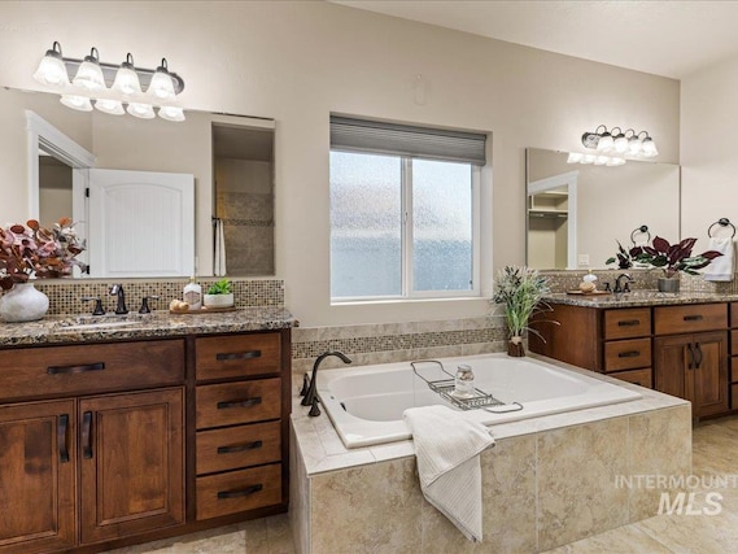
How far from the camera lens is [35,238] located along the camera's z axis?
1714mm

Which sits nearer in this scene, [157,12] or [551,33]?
[157,12]

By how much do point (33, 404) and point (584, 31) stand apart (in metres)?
3.63

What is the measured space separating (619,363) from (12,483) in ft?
9.92

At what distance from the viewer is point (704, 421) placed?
2880mm

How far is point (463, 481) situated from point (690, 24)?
10.6ft

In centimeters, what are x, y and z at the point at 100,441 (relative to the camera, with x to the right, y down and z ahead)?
(-104, 64, 152)

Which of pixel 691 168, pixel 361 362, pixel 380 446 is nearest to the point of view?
pixel 380 446

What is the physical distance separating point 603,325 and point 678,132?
2.22 meters

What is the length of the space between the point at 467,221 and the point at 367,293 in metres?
0.93

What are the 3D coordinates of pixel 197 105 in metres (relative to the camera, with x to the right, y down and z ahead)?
(-0.93, -0.93, 2.15)

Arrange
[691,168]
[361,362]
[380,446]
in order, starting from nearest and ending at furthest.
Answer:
[380,446], [361,362], [691,168]

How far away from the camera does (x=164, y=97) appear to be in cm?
205

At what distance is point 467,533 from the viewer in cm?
139

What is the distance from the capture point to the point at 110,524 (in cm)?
154

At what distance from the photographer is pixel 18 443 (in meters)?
1.43

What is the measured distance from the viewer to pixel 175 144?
2.09m

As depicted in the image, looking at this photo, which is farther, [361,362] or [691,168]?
[691,168]

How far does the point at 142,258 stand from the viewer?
6.72ft

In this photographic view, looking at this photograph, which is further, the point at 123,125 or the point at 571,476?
the point at 123,125

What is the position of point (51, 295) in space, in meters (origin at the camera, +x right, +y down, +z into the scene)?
(-1.55, 0.09, 1.91)

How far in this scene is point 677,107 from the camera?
11.4 feet

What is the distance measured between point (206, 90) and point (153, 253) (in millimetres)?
934
